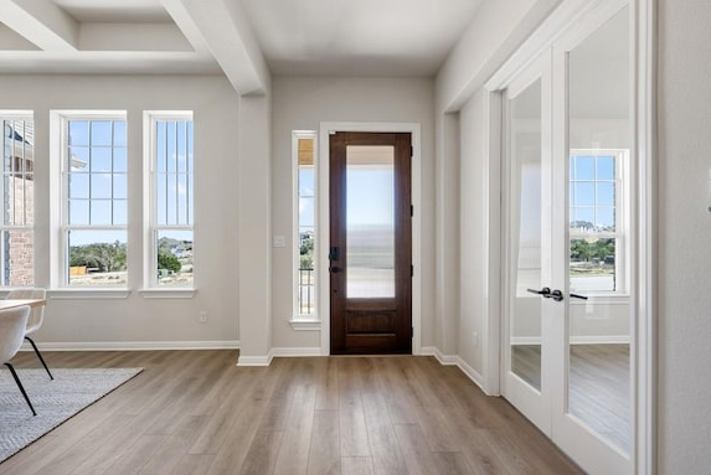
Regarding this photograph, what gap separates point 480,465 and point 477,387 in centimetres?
125

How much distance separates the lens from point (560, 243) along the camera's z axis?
2345 millimetres

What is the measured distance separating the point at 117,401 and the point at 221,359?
3.87 ft

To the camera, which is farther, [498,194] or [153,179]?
[153,179]

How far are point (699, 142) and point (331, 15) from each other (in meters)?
2.72

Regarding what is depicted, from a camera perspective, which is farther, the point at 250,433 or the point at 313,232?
the point at 313,232

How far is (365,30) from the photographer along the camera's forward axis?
3472 mm

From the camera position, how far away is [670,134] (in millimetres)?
1508

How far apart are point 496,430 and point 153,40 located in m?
4.38

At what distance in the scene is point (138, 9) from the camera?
11.7 ft

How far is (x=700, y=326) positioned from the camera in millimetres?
1363

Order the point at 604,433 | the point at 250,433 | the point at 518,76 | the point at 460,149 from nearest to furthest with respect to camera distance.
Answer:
the point at 604,433, the point at 250,433, the point at 518,76, the point at 460,149

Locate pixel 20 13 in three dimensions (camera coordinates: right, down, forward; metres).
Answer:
(-2.65, -1.77, 3.15)

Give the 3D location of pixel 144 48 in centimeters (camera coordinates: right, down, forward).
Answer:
(-202, -181, 386)

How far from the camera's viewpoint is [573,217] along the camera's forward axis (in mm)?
2247

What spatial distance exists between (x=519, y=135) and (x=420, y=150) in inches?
58.3

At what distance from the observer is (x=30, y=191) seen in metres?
4.51

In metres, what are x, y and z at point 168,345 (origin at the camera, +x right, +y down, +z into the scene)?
(-2.07, 1.20, 4.40)

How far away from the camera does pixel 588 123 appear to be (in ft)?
7.00

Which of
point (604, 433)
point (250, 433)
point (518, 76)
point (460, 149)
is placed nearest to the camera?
point (604, 433)

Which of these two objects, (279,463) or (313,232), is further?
(313,232)

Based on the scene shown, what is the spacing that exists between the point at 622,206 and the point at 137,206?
14.5 ft

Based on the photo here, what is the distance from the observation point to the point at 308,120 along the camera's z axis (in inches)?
169
